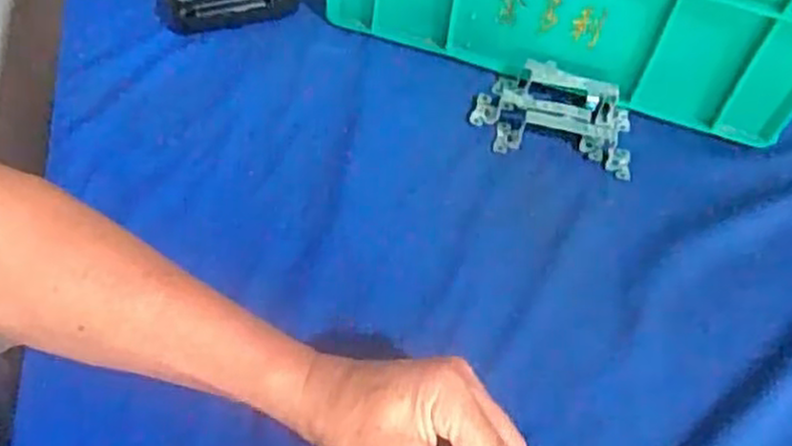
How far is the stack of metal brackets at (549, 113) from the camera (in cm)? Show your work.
Edges: (475, 98), (628, 132)
True size ~ 12.7 cm
Size in the image = sqrt((628 - 475)**2 + (132 - 98)**2) = 157 px
Focal length ~ 740 px
Distance from the camera = focal length * true size / size in the image = 740 * 12.7 / 157 = 59.9 cm
